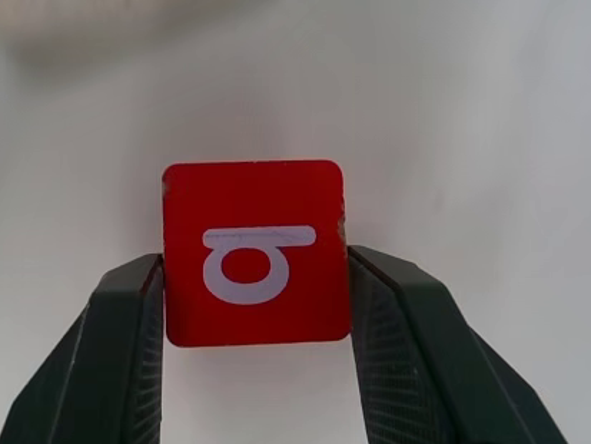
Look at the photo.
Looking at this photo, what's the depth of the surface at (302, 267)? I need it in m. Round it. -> 0.10 m
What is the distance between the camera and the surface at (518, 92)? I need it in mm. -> 123 mm
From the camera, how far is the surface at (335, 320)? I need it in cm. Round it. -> 9 cm
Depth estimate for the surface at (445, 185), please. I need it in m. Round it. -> 0.12 m
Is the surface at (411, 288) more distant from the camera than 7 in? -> No
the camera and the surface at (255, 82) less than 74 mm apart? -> No
